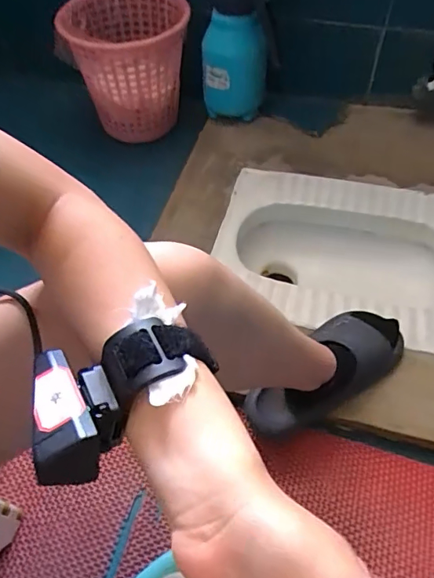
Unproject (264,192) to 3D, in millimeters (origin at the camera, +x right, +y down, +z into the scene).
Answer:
(99, -200, 1002)

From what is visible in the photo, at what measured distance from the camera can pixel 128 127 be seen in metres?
1.124

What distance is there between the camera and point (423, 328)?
792 mm

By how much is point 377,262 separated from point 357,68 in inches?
18.45

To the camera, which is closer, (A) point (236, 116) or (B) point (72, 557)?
(B) point (72, 557)

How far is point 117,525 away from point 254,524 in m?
0.532

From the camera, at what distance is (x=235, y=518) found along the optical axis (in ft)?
0.641

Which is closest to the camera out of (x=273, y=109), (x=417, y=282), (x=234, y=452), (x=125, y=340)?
(x=234, y=452)

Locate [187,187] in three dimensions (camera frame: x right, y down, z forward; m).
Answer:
(-0.065, -0.226, 1.065)

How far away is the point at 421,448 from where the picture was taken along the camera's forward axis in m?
0.707

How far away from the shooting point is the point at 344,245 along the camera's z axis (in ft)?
3.254

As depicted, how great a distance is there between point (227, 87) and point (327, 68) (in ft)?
0.810

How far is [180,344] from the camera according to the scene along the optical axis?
24.4 cm

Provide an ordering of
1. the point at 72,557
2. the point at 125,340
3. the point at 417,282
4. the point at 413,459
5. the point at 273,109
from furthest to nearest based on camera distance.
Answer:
the point at 273,109
the point at 417,282
the point at 413,459
the point at 72,557
the point at 125,340

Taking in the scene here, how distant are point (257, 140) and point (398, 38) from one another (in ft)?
1.171

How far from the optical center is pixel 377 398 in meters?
0.717

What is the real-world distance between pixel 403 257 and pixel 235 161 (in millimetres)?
409

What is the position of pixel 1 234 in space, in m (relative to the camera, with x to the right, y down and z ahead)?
(-0.132, -0.033, 0.290)

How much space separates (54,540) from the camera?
0.638 meters

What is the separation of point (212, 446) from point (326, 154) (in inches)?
38.88

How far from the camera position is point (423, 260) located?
947 millimetres

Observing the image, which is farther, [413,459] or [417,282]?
[417,282]

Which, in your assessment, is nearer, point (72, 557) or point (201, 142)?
point (72, 557)
